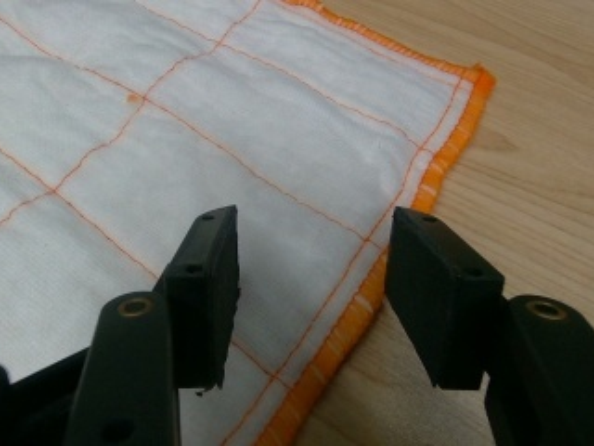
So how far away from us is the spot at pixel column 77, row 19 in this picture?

6.4 inches.

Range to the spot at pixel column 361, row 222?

5.0 inches.

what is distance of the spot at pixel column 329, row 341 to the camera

4.2 inches.

